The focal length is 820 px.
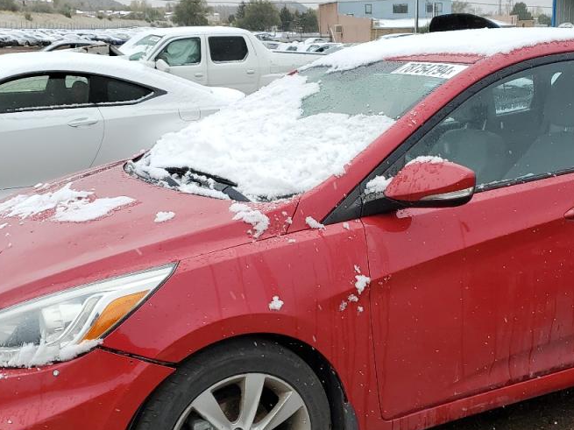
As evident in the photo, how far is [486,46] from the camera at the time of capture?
322 cm

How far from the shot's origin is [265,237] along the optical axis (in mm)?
2641

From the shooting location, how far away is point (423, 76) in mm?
3187

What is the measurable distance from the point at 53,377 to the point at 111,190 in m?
1.11

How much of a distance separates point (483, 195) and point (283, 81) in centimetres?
146

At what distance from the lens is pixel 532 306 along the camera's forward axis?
2.97m

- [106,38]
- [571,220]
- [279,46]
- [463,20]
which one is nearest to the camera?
[571,220]

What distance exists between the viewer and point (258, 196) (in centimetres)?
285

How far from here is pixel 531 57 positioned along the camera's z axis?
10.4 feet

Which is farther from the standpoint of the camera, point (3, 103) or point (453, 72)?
point (3, 103)

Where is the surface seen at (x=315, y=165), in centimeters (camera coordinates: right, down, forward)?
(10, -17, 290)

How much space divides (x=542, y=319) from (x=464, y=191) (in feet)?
2.22

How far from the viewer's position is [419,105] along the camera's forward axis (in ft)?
9.80

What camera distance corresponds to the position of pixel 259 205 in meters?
2.75

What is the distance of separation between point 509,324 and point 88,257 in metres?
1.49

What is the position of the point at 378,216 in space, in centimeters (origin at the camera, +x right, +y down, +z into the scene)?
(31, 1, 276)

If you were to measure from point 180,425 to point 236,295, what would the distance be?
0.43 m

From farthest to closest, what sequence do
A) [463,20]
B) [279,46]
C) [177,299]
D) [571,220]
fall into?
[279,46] → [463,20] → [571,220] → [177,299]

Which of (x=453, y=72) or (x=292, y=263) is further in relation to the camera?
(x=453, y=72)

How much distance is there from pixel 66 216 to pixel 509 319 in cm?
164

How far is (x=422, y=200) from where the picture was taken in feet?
8.77

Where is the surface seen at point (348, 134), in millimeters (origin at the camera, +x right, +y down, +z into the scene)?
(228, -295, 3032)

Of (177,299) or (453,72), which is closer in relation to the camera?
(177,299)
